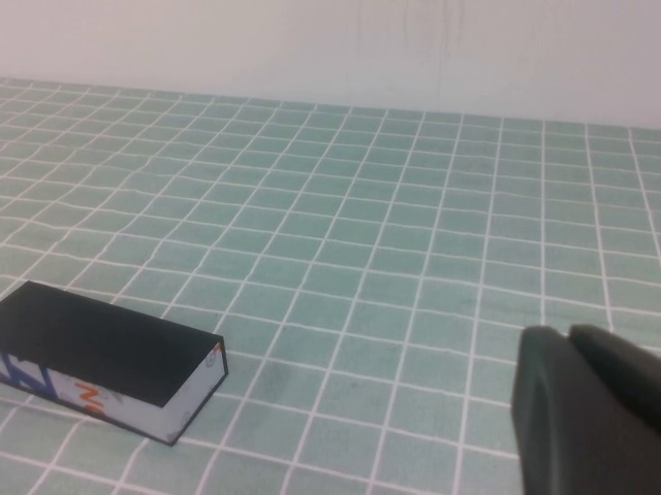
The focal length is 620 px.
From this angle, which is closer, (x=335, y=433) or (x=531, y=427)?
(x=531, y=427)

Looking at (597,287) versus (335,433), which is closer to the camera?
(335,433)

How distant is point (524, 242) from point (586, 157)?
19.8 cm

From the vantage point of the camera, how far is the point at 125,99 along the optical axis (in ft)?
2.973

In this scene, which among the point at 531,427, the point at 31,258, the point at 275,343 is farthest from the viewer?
the point at 31,258

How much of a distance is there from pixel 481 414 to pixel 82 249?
15.78 inches

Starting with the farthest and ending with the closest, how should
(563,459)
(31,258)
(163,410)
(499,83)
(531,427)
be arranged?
1. (499,83)
2. (31,258)
3. (163,410)
4. (531,427)
5. (563,459)

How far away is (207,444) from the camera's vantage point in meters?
0.402

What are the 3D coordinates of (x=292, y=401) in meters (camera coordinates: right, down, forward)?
(-0.024, 0.097, 0.431)

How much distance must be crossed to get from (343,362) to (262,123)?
45.3cm

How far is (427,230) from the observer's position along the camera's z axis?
24.09 inches

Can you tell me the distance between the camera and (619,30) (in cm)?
72.5

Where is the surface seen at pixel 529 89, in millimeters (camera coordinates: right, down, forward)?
(251, -215, 788)

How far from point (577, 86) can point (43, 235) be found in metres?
0.633

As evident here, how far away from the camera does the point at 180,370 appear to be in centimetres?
40.9

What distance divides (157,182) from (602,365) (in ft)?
2.164

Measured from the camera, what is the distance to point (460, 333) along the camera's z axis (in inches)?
19.16

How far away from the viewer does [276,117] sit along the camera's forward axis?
0.836 meters

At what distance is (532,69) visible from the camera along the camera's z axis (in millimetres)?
774

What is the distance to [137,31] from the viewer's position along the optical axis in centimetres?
87.9

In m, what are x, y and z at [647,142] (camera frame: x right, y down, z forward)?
(0.375, -0.139, 0.743)

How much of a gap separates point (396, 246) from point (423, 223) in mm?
53

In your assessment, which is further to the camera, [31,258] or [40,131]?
[40,131]
